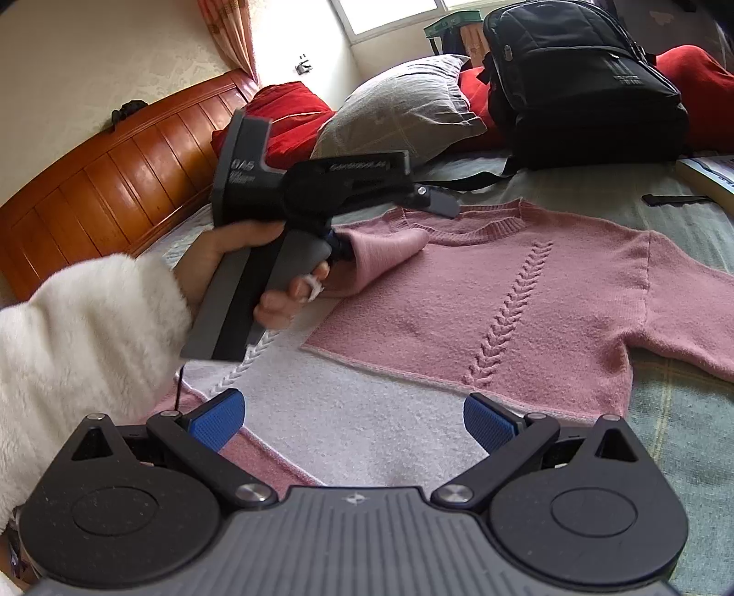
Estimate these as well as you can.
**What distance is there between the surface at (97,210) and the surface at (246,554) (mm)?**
It's about 1429 millimetres.

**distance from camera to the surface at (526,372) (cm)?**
About 21 centimetres.

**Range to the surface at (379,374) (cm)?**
Around 27 centimetres.

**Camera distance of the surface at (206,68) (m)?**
Roughly 1.27 metres.

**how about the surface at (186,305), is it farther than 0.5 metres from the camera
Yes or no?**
No.

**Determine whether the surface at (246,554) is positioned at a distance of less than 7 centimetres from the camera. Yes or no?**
Yes.

